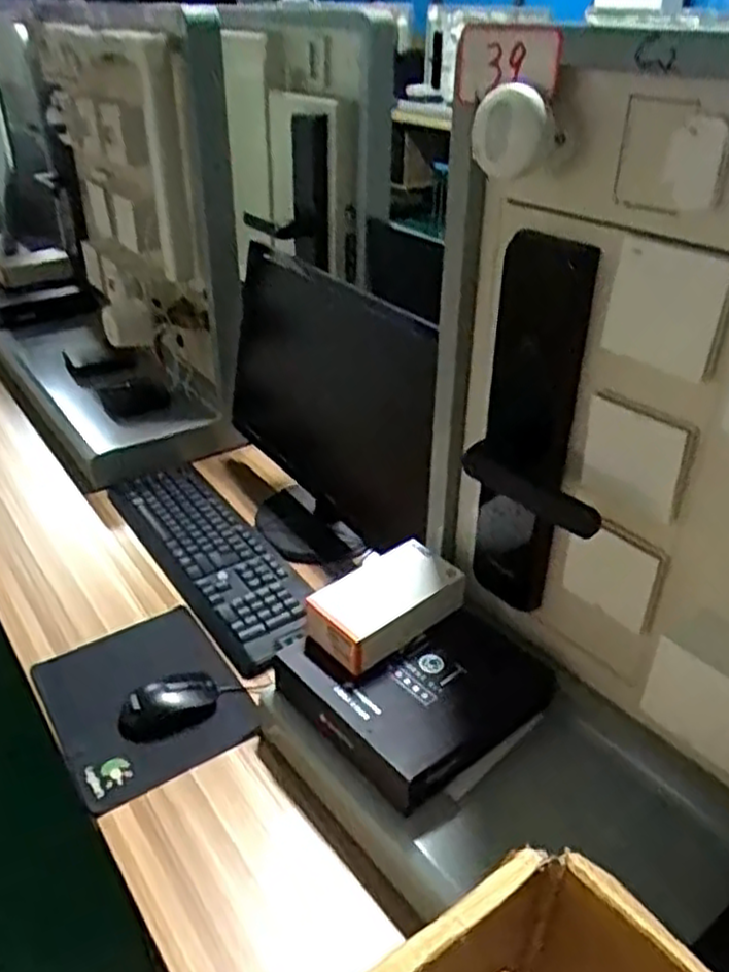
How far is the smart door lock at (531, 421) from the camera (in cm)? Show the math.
Endpoints: (533, 230), (531, 610)
Actual size ~ 35.5 cm
Size in the image = sqrt((533 - 531)**2 + (610 - 230)**2) = 380 px
Focal length ~ 760 px
Distance from the camera = focal length * actual size / size in the image = 760 * 35.5 / 380 = 71.0 cm
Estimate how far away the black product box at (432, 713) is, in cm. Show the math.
Endpoints: (296, 642), (443, 789)
Actual size ~ 21.4 cm
Size in the image = sqrt((443 - 296)**2 + (789 - 642)**2) = 208 px
Distance from the camera = focal length * actual size / size in the image = 760 * 21.4 / 208 = 78.2 cm
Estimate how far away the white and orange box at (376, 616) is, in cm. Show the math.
Endpoints: (318, 647), (449, 562)
Actual size ~ 16.3 cm
Size in the image = sqrt((449 - 318)**2 + (647 - 562)**2) = 156 px
Distance from the camera = focal length * actual size / size in the image = 760 * 16.3 / 156 = 79.4 cm
